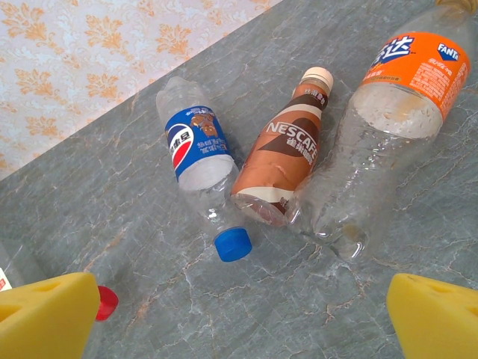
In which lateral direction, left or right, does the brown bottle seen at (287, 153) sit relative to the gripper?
Right.
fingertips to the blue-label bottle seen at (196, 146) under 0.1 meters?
no
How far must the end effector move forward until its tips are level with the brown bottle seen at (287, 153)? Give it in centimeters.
Around 15.5 centimeters to go.
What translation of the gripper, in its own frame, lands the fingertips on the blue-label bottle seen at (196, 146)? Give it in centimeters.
Move the gripper 4.7 centimeters left, 2.8 centimeters down and 20.9 centimeters forward.
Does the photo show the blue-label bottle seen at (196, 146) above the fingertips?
Yes.
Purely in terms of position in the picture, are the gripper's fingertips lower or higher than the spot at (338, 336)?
The gripper's fingertips are higher in the picture.
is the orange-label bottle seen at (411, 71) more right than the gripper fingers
yes
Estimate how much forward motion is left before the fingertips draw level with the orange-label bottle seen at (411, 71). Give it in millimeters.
Something like 150 millimeters.
